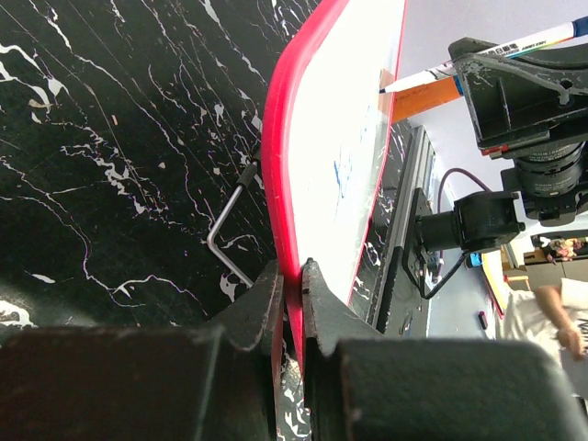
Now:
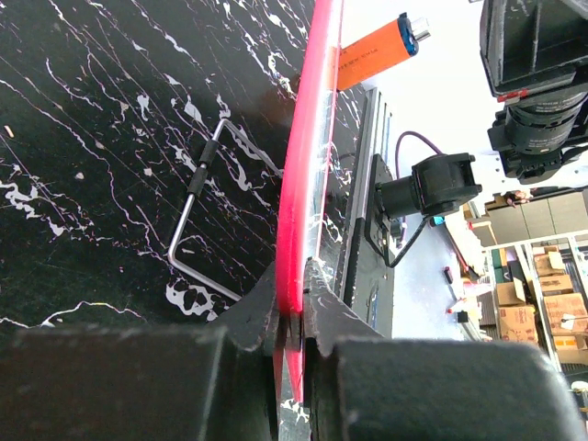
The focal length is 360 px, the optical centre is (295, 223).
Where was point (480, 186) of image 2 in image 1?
[522, 224]
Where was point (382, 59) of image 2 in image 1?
[433, 96]
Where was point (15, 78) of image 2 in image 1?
[124, 78]
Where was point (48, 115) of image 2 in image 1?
[144, 111]
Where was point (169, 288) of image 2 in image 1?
[223, 278]
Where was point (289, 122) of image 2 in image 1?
hidden
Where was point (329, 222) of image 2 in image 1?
[369, 245]
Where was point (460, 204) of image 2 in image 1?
[501, 243]
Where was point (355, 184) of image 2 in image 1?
[395, 213]
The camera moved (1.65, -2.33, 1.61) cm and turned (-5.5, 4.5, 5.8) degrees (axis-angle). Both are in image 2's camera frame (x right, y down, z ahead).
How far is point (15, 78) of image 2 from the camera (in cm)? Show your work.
Match in image 1: (124, 78)
Lens distortion: small
Without the rotation = (124, 78) rotated by (5.5, -4.5, -5.8) degrees = (62, 50)
Parallax in x = 62 - 15 = 47 px
Pixels from centre = 62 - 295 = -233 px
Depth = (focal length * move right - pixels from centre * move ahead) / parallax = (360 * 1.65 - (-233) * 1.61) / 47 = (594 - (-375.13)) / 47 = 969.13 / 47 = 20.6 cm
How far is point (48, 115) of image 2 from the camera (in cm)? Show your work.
Match in image 1: (144, 111)
Lens distortion: small
Without the rotation = (144, 111) rotated by (5.5, -4.5, -5.8) degrees = (90, 85)
Parallax in x = 90 - 48 = 42 px
Pixels from centre = 90 - 295 = -205 px
Depth = (focal length * move right - pixels from centre * move ahead) / parallax = (360 * 1.65 - (-205) * 1.61) / 42 = (594 - (-330.05)) / 42 = 924.05 / 42 = 22.0 cm
